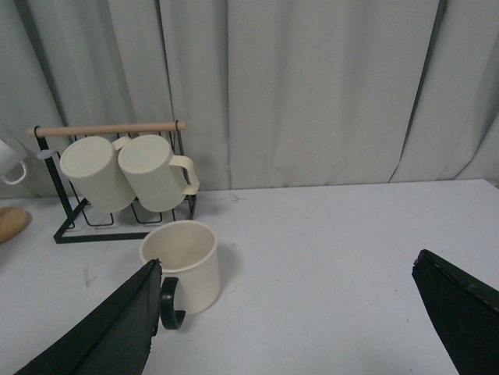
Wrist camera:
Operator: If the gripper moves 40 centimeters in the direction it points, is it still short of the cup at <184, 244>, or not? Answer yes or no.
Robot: no
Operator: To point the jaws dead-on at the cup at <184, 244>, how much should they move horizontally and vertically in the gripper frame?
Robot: left 10.1 centimeters, down 21.5 centimeters
